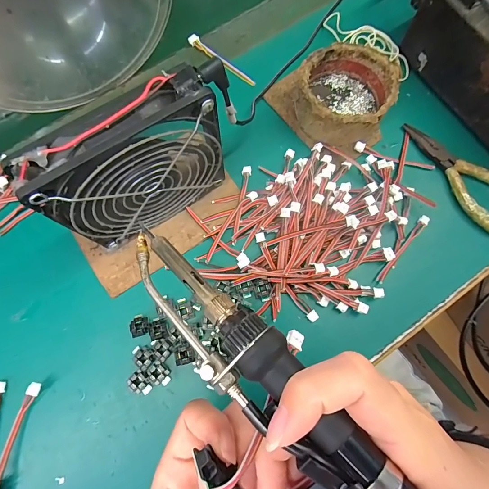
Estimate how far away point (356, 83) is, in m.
0.27
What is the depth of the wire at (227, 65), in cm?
32.3
